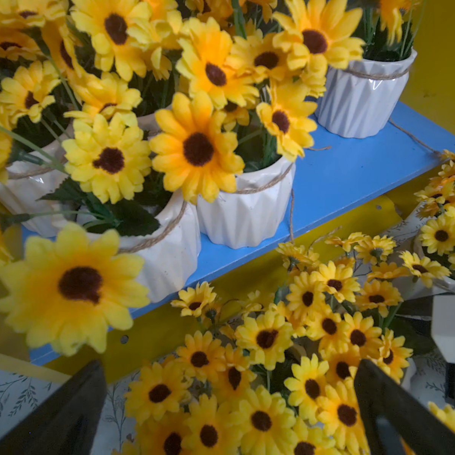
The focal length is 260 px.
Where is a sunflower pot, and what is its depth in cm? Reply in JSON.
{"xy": [240, 220], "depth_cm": 19.3}
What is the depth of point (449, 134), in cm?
32.9
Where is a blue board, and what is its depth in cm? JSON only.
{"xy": [343, 176], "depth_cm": 28.3}
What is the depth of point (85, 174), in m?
0.12
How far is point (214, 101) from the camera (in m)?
0.10
